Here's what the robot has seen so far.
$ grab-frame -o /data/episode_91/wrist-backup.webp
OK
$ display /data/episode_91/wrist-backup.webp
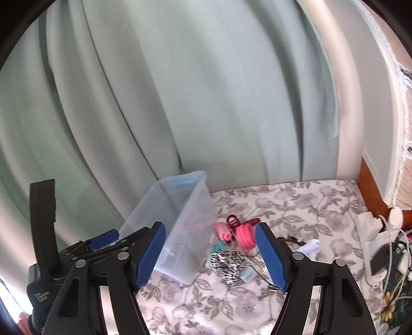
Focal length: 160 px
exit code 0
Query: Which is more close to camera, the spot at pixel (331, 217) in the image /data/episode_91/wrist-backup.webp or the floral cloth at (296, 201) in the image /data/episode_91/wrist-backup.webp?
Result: spot at pixel (331, 217) in the image /data/episode_91/wrist-backup.webp
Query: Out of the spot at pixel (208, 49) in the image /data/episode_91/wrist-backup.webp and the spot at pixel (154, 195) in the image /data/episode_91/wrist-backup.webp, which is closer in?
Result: spot at pixel (208, 49) in the image /data/episode_91/wrist-backup.webp
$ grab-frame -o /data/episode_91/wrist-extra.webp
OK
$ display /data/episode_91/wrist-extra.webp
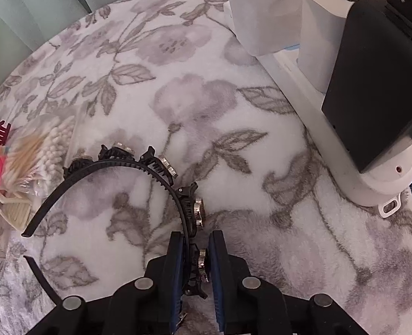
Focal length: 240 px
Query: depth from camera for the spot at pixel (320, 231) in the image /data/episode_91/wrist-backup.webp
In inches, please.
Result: 12.2
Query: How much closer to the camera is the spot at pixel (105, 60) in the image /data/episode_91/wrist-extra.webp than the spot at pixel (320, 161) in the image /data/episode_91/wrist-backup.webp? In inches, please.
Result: 6.6
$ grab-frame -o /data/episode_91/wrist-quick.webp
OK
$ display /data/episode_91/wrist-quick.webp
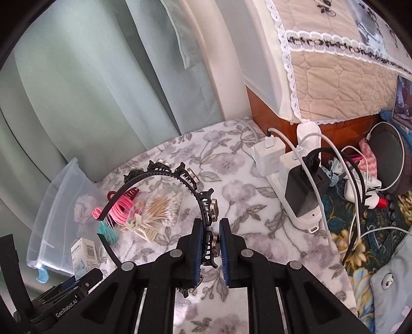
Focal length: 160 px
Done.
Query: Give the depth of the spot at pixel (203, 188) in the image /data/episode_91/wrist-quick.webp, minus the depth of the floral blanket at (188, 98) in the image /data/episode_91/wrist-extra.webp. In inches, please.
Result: 5.9
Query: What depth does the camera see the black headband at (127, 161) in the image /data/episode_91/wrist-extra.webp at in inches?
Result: 5.5
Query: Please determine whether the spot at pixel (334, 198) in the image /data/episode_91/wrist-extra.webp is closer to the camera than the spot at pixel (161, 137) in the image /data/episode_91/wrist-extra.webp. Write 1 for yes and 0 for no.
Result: 1
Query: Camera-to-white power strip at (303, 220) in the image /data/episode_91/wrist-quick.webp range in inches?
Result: 7.2
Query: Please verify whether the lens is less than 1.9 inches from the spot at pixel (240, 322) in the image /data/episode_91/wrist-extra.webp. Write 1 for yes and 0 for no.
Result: 0
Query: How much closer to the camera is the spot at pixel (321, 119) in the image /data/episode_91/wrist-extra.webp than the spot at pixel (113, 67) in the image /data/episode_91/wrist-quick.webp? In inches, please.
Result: 4.6
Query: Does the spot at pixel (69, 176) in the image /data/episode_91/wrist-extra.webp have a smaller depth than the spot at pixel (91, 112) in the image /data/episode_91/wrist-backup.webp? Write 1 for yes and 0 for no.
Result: 1
